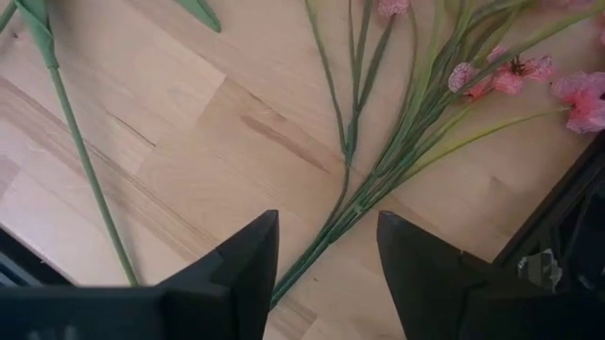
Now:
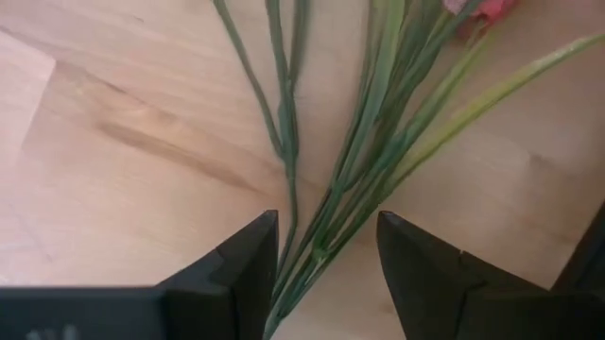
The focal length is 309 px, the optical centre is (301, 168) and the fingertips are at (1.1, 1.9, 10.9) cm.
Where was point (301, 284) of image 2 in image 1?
[345, 225]
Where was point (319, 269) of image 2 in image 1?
[357, 217]
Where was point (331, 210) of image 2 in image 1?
[369, 186]
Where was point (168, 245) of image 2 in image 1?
[268, 194]
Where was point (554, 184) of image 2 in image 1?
[504, 197]
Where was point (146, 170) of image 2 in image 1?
[263, 147]
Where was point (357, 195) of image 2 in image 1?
[385, 180]
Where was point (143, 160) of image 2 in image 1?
[262, 140]
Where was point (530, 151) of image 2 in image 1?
[491, 173]
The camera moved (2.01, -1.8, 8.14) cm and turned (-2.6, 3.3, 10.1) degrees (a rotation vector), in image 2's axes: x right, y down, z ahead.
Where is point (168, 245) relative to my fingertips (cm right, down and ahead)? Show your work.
Match in image 1: (268, 194)
Lens distortion: small
With the camera's turn undone = (268, 194) rotated by (2.6, -3.3, -10.1) degrees = (254, 187)
Parallax in x = 254 - 168 = 86 px
Pixels from centre = 254 - 301 = -47 px
Depth = (focal length * move right - pixels from centre * move ahead) / parallax = (309 * 2.01 - (-47) * 8.14) / 86 = (621.09 - (-382.58)) / 86 = 1003.67 / 86 = 11.7 cm
Right of the camera = (x - centre x) * depth / focal length = (168 - 301) * 11.7 / 309 = -5.0 cm
Down from the camera = (y - centre y) * depth / focal length = (245 - 168) * 11.7 / 309 = 2.9 cm
From the fingertips = (right, down, depth) - fingertips = (-5.0, 2.9, 11.7) - (1.1, 1.9, 10.9) = (-6.1, 1.0, 0.8) cm
Between the fingers? no
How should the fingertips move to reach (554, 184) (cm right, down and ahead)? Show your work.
Match in image 1: (504, 197)
Lens distortion: small
With the camera's turn undone = (504, 197) rotated by (2.6, -3.3, -10.1) degrees = (480, 149)
Parallax in x = 480 - 554 = -74 px
Pixels from centre = 480 - 301 = 179 px
Depth = (focal length * move right - pixels from centre * move ahead) / parallax = (309 * 2.01 - 179 * 8.14) / (-74) = (621.09 - 1457.06) / (-74) = -835.97 / (-74) = 11.3 cm
Right of the camera = (x - centre x) * depth / focal length = (554 - 301) * 11.3 / 309 = 9.3 cm
Down from the camera = (y - centre y) * depth / focal length = (184 - 168) * 11.3 / 309 = 0.6 cm
From the fingertips = (right, down, depth) - fingertips = (9.3, 0.6, 11.3) - (1.1, 1.9, 10.9) = (8.2, -1.3, 0.4) cm
Between the fingers? no
